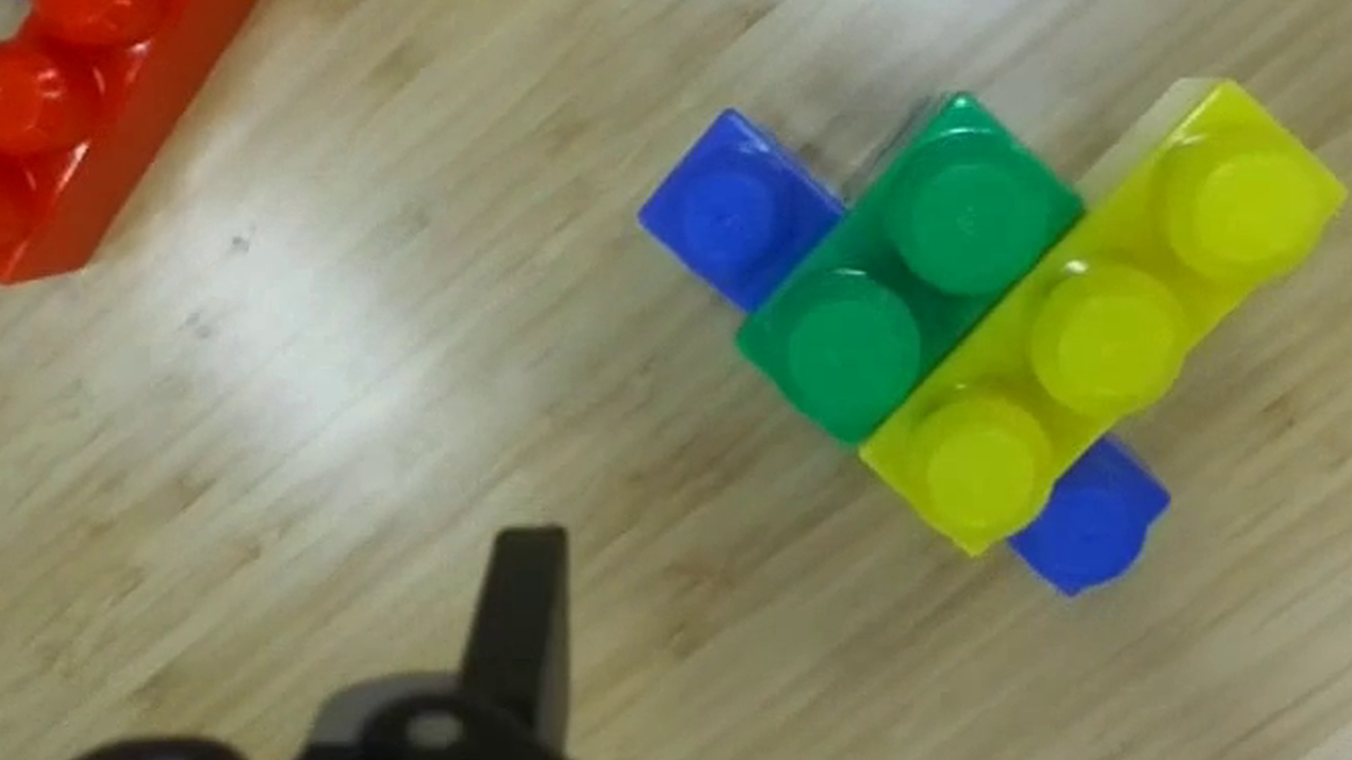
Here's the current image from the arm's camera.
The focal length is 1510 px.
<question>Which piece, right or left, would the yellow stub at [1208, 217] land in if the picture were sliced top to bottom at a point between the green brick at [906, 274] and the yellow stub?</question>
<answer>Right.</answer>
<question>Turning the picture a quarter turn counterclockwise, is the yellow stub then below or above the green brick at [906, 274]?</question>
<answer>Above.</answer>
